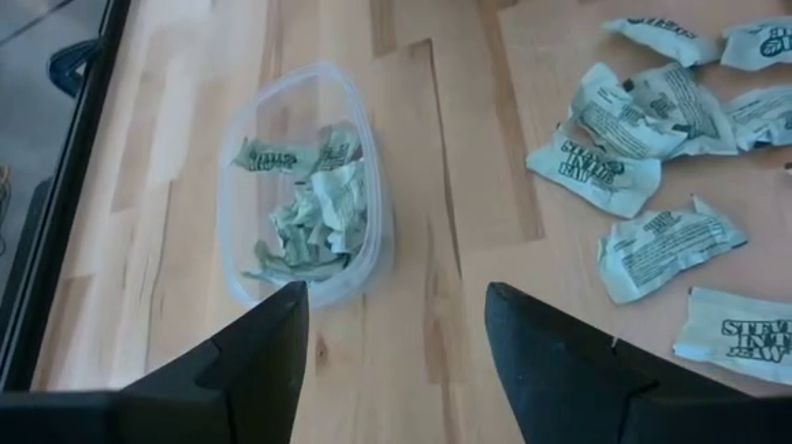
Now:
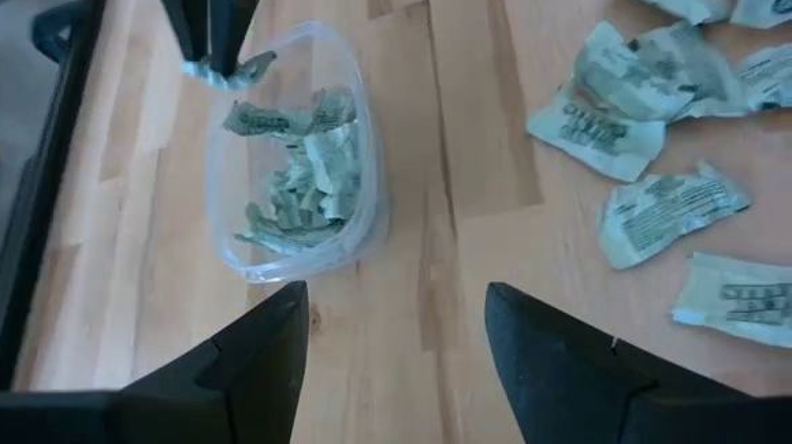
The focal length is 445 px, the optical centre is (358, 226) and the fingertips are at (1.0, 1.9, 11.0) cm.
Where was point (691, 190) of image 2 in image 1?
[688, 226]
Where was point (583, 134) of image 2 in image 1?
[582, 171]
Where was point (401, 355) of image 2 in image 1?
[408, 388]
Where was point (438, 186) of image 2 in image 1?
[442, 221]
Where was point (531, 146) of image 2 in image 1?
[532, 182]
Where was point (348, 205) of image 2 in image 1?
[355, 239]
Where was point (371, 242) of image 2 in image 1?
[377, 275]
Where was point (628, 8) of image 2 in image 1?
[622, 50]
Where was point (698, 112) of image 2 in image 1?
[692, 150]
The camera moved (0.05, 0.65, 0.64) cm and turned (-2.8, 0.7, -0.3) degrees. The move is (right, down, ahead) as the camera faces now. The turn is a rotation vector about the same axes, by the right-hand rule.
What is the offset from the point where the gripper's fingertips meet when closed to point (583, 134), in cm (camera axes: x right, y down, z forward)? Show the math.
In image 1: (582, 171)
Lens distortion: small
Without the rotation = (582, 171) rotated by (2.8, -0.7, 0.3) degrees = (577, 150)
Disparity in y = 150 - 134 = 16 px
Pixels from centre = 150 - 226 = -76 px
Depth = (focal length * move down - pixels from centre * move ahead) / disparity = (445 * 0.65 - (-76) * 0.64) / 16 = (289.25 - (-48.64)) / 16 = 337.89 / 16 = 21.1 cm
Right of the camera = (x - centre x) * depth / focal length = (583 - 358) * 21.1 / 445 = 10.7 cm
Down from the camera = (y - centre y) * depth / focal length = (134 - 226) * 21.1 / 445 = -4.4 cm
Offset = (right, down, depth) - fingertips = (10.7, -4.4, 21.1) - (1.0, 1.9, 11.0) = (9.7, -6.3, 10.1) cm
Would the fingertips close on that exact spot? no
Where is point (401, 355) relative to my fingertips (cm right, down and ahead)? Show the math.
In image 1: (408, 388)
Lens distortion: small
Without the rotation = (408, 388) rotated by (2.8, -0.7, 0.3) degrees = (401, 364)
Disparity in y = 364 - 355 = 9 px, too small to triangulate
Estimated depth: about 21.4 cm
Right of the camera = (x - centre x) * depth / focal length = (401 - 358) * 21.4 / 445 = 2.1 cm
Down from the camera = (y - centre y) * depth / focal length = (355 - 226) * 21.4 / 445 = 6.2 cm
Offset = (right, down, depth) - fingertips = (2.1, 6.2, 21.4) - (1.0, 1.9, 11.0) = (1.1, 4.3, 10.4) cm
Would the fingertips close on that exact spot? no
